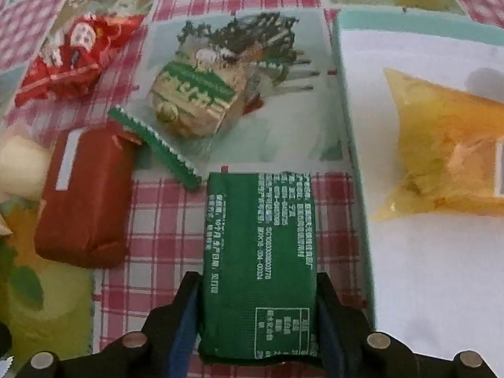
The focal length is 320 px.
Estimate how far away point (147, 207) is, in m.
0.153
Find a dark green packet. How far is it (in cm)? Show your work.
Location: (260, 250)
Edge pixels: (204, 268), (315, 268)
Apparent span = 315 − 204 = 111 px
True span ≈ 3.9 cm
Distance = focal length × true span / apparent span = 320 × 3.9 / 111 = 11.2 cm
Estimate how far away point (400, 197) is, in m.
0.130
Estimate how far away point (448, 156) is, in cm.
10.2
